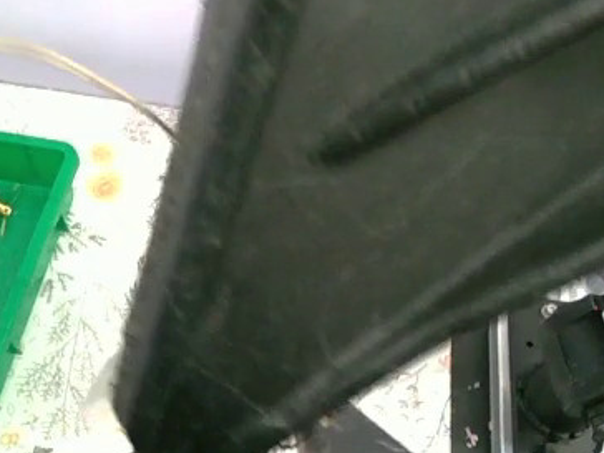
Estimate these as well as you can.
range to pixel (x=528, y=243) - 6.7 centimetres
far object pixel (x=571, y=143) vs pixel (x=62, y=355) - pixel (x=62, y=355)
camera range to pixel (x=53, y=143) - 58.2 centimetres
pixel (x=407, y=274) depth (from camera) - 6.4 centimetres
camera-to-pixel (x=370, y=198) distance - 6.0 centimetres
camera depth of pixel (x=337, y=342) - 6.4 centimetres
